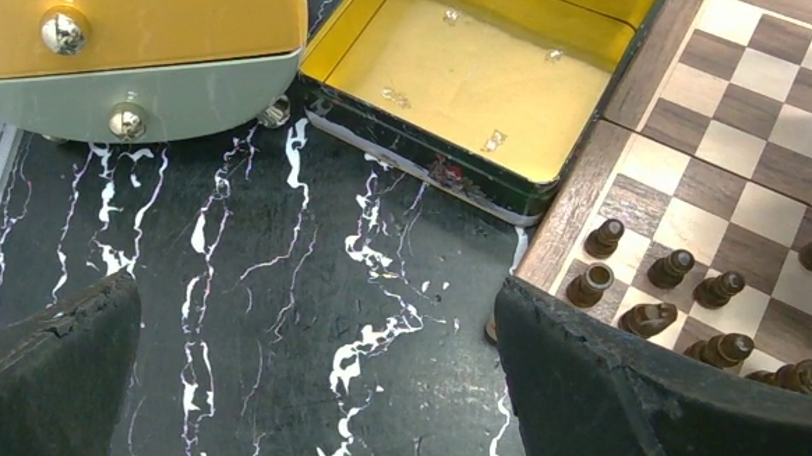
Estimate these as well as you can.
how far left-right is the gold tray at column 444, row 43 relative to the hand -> right 8 cm
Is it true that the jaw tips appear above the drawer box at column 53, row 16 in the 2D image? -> no
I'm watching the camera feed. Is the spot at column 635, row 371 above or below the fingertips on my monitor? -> below
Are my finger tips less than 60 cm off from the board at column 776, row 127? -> yes
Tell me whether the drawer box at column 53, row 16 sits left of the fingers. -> yes
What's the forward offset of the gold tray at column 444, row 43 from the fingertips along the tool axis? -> 28 cm
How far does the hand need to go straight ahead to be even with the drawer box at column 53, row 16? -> 17 cm
